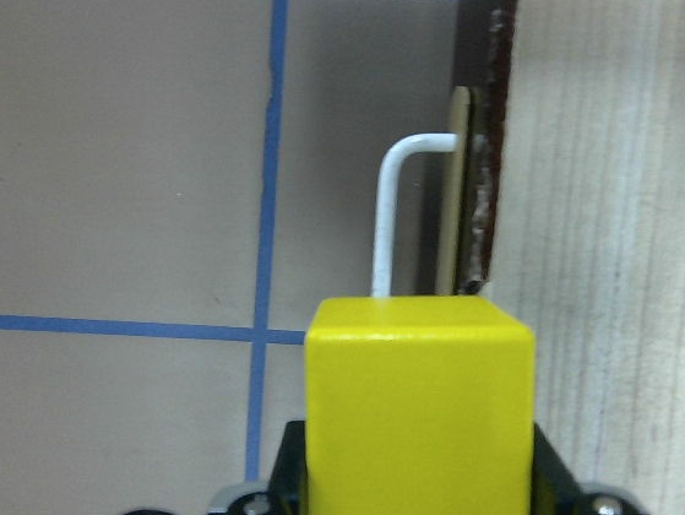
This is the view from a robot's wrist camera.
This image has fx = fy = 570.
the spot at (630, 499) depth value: 11.1 centimetres
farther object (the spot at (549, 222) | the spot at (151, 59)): the spot at (151, 59)
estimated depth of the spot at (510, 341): 12.4 centimetres
